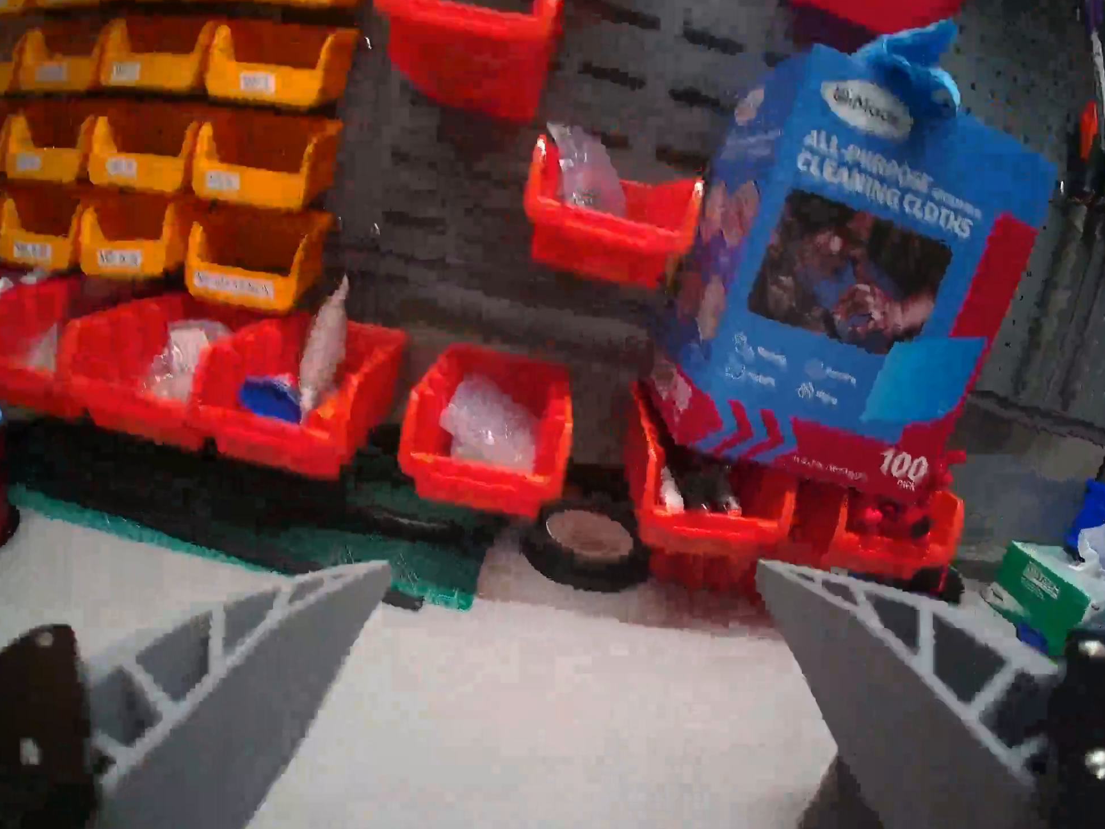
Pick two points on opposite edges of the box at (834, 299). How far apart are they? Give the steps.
Real size ≈ 22.2 cm
Edge pixels: (769, 463), (911, 109)
Apparent size = √((911 − 769)² + (463 − 109)²) = 381 px
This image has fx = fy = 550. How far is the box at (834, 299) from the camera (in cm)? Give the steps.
Depth = focal length × real size ÷ apparent size = 550 × 22.2 ÷ 381 = 32.0 cm
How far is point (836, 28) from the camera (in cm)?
43.3
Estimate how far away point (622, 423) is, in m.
0.535
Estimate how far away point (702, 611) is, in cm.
48.7
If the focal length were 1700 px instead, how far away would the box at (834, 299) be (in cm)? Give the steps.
Depth = focal length × real size ÷ apparent size = 1700 × 22.2 ÷ 381 = 99.1 cm
